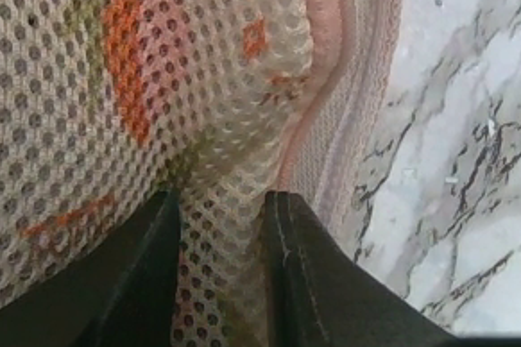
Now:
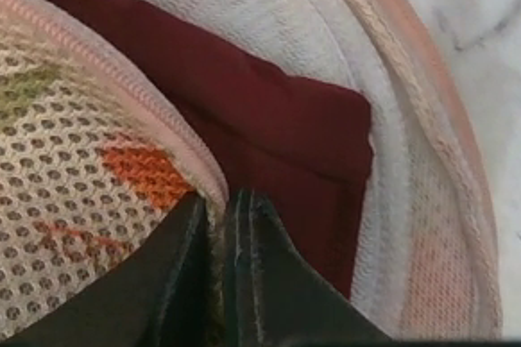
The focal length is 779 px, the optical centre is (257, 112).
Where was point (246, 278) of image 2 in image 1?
on the gripper
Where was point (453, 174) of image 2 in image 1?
out of view
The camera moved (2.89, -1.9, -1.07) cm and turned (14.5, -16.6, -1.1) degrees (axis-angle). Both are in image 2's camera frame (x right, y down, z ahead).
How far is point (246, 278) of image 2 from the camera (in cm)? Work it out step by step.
Same point in image 1: it moves with the camera, so can't triangulate
Estimated depth ≈ 10.0 cm
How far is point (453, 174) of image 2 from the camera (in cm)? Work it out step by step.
Same point in image 1: out of view, so can't triangulate
Estimated depth ≈ 16.1 cm
